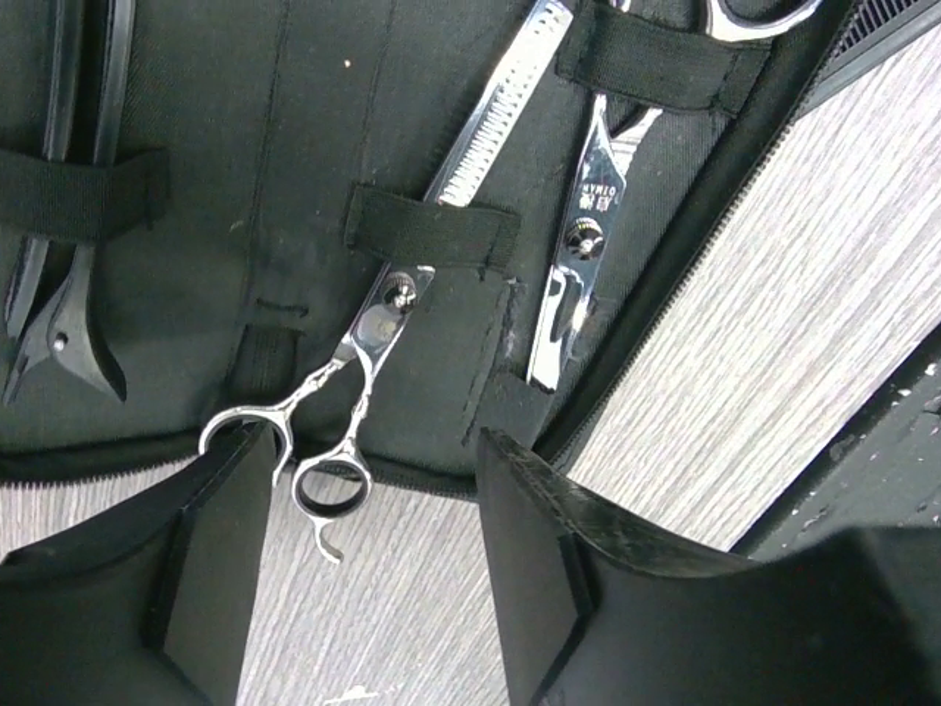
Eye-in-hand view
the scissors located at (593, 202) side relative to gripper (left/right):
Right
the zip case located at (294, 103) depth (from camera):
0.138 m
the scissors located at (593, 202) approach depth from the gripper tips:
0.042 m
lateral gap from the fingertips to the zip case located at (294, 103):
0.016 m to the left
